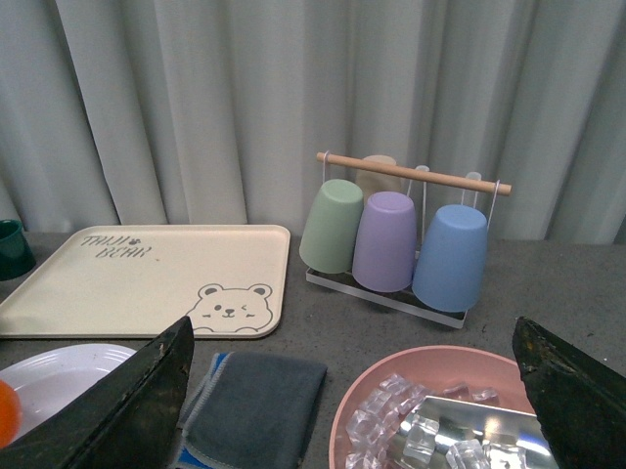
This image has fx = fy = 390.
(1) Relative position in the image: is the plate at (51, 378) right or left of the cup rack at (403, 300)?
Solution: Left.
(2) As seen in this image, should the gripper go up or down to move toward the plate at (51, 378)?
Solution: Down.
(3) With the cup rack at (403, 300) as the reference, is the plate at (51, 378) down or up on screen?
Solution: Down.
